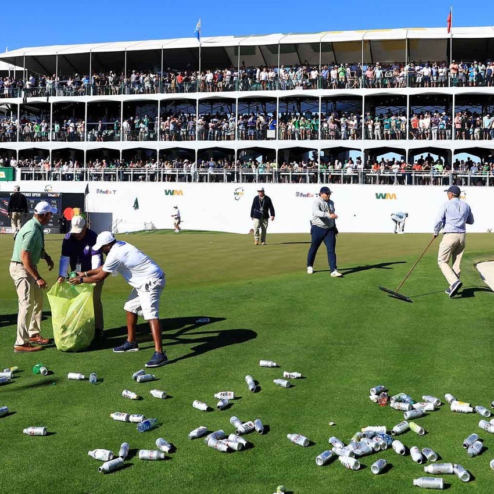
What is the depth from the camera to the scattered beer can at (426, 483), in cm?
628.5
